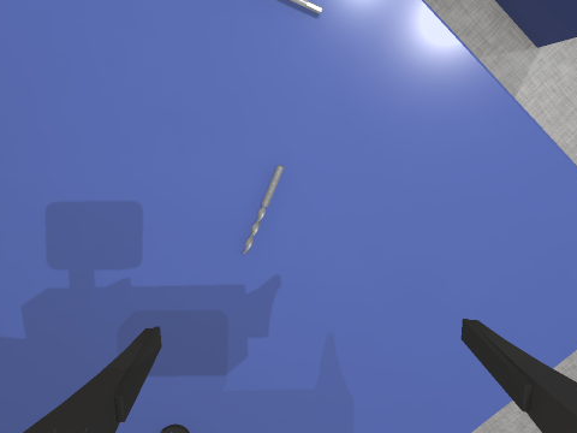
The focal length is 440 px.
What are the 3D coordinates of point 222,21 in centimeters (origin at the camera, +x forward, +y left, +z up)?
(27.9, 4.2, 12.4)

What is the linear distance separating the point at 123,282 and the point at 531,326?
0.298 metres

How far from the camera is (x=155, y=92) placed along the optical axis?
11.40 inches

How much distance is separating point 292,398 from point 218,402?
0.190 ft

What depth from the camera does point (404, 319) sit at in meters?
0.323

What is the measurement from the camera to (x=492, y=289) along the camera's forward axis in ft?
1.040

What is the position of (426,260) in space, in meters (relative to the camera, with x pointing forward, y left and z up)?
(0.313, -0.096, -0.031)

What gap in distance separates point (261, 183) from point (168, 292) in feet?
0.349

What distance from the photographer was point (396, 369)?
333mm

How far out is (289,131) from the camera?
29.4 cm

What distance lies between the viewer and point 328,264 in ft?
1.033

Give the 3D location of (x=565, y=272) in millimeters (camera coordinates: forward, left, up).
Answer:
(313, -193, -39)

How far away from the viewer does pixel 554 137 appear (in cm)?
99.0

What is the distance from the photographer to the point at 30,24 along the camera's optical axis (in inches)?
11.07

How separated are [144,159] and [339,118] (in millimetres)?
134

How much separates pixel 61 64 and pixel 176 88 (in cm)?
7.6

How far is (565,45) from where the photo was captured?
3.105ft

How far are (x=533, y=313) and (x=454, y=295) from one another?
5.8cm
